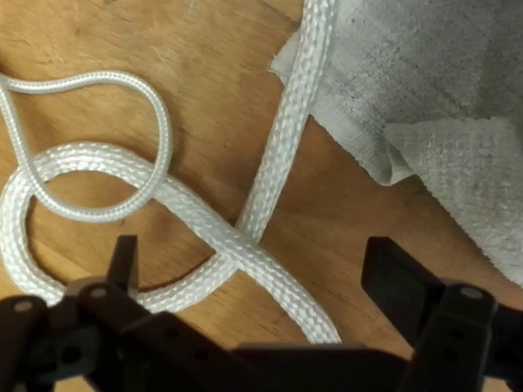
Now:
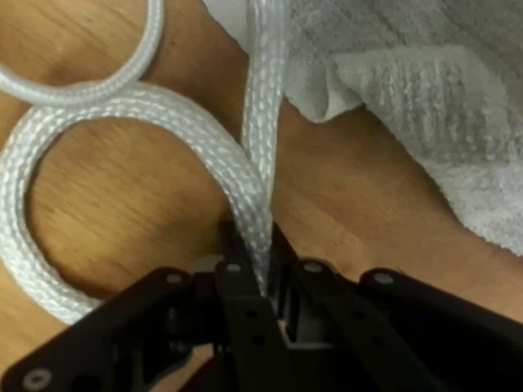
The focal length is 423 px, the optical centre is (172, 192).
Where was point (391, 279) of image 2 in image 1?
on the gripper
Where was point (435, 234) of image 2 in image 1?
[485, 288]
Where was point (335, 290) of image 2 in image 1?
on the gripper
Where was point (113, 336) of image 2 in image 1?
on the gripper
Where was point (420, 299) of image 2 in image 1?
on the gripper
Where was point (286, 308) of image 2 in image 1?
on the gripper
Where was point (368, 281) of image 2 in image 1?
on the gripper
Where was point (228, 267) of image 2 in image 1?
on the gripper
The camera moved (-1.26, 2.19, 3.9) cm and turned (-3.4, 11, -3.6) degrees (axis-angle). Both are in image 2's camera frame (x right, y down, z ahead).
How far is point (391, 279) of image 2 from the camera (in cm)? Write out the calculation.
Same point in image 1: it moves with the camera, so can't triangulate
Estimated depth ≈ 11.8 cm
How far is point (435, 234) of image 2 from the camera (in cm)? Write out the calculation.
Same point in image 1: (485, 288)
Lens distortion: small
With the camera's turn undone = (485, 288) rotated by (3.4, -11, 3.6) degrees = (366, 268)
Disparity in x = 366 - 435 = -69 px
Pixels from centre = 366 - 172 = 194 px
Depth = (focal length * move right - pixels from centre * move ahead) / disparity = (423 * (-1.26) - 194 * 3.9) / (-69) = (-532.98 - 756.6) / (-69) = -1289.58 / (-69) = 18.7 cm
